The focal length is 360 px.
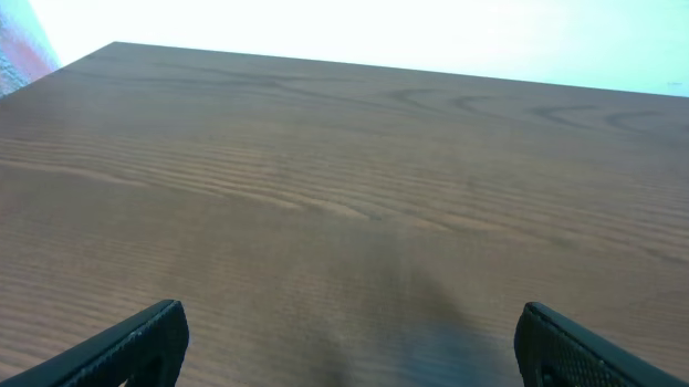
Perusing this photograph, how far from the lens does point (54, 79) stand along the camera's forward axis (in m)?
0.513

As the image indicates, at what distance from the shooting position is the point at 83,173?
1.178ft

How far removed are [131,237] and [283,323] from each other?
0.156 m

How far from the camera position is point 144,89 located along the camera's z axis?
19.48 inches

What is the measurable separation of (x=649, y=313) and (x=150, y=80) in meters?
0.619

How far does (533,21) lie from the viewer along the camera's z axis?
0.500 m

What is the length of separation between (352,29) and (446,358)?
0.484m

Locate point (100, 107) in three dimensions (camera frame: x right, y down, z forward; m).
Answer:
(-0.310, -0.109, 0.456)

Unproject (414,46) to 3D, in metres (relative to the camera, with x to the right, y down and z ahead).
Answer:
(0.108, -0.226, 0.551)

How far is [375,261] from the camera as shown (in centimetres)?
28.9

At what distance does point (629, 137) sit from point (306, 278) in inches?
17.36

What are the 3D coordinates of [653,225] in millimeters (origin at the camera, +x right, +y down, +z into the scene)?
(290, 30, 329)

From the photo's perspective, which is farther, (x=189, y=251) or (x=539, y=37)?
(x=539, y=37)

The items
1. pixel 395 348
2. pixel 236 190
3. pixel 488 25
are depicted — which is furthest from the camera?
pixel 488 25

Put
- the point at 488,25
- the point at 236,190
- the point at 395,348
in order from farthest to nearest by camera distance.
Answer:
the point at 488,25 → the point at 236,190 → the point at 395,348

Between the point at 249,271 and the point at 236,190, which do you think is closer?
the point at 249,271

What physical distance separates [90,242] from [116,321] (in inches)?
3.39

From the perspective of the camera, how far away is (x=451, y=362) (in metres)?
0.231

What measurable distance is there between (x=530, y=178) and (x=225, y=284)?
0.315 meters

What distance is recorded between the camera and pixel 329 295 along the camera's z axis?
0.265 meters

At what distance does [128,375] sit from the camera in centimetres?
7.3

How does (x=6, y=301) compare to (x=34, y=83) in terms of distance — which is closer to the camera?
(x=6, y=301)

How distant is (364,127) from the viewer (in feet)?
1.431
